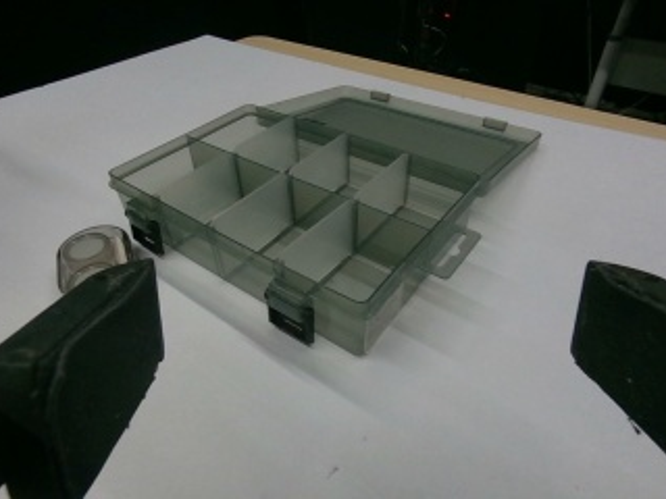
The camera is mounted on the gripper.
How far away does the case @ (286, 206) sit from the point where this was shot?
(1) 13.5 centimeters
(2) 28.4 centimeters
-> 2
Compute the depth of the point at (92, 53) in camera coordinates.
(1) 196.3 centimeters
(2) 80.3 centimeters
(3) 51.3 centimeters
(4) 125.5 centimeters
-> 2
From this vantage point, how far off is the point at (365, 263)?
(1) 14.4 centimeters
(2) 4.0 centimeters
(3) 27.4 centimeters
(4) 7.6 centimeters
-> 3
how far away is the point at (171, 462) from the camera in this shot
(1) 18.5 centimeters
(2) 45.7 centimeters
(3) 71.9 centimeters
(4) 29.0 centimeters
-> 1
Quick one: depth of the point at (169, 317)?
(1) 24.4 centimeters
(2) 89.9 centimeters
(3) 46.9 centimeters
(4) 172.3 centimeters
-> 1
Which sits further from the lens, the point at (587, 337) or the point at (90, 127)?
(1) the point at (90, 127)
(2) the point at (587, 337)
-> 1
Looking at this photo, what's the depth of the point at (621, 319)?
(1) 1.9 centimeters
(2) 3.8 centimeters
(3) 7.5 centimeters
-> 3
How far would I have to move to get from the point at (621, 319) to the case @ (286, 206) in a straight line?
(1) 14.4 centimeters
(2) 9.2 centimeters
(3) 22.6 centimeters
(4) 5.8 centimeters
-> 3
